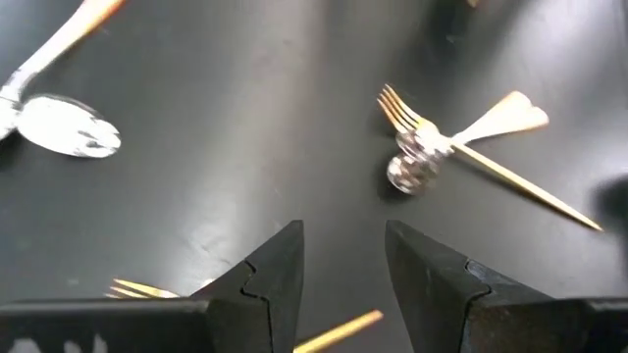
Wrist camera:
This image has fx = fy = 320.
Checking: how far is the lone spoon at (61, 120) from my camera right now?
A) 24 cm
B) 12 cm
C) 93 cm
D) 47 cm
Answer: A
Estimate how far from the lens pixel (161, 16) is.
A) 6 cm
B) 13 cm
C) 29 cm
D) 63 cm
Answer: C
Find the distance between pixel (164, 103) and the camera.
A) 55 cm
B) 27 cm
Answer: B
